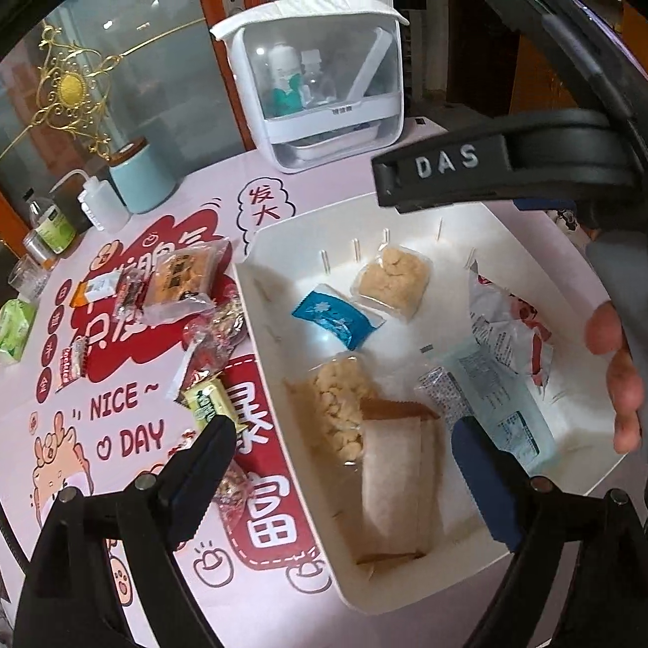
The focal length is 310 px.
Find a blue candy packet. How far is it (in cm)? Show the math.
Position in the image: (324, 307)
Opposite edges: (305, 297), (368, 335)
Size in pixels = sqrt((368 - 305)**2 + (335 - 297)**2) = 74 px
Physical size ~ 7.5 cm
Depth = focal length * physical size / size in pixels = 310 * 7.5 / 74 = 31.4 cm
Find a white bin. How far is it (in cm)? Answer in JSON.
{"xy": [318, 77], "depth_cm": 33.4}
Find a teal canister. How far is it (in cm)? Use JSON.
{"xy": [144, 181], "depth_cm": 42.6}
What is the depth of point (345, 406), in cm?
24.0
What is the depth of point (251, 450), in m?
0.26
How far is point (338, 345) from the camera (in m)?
0.30
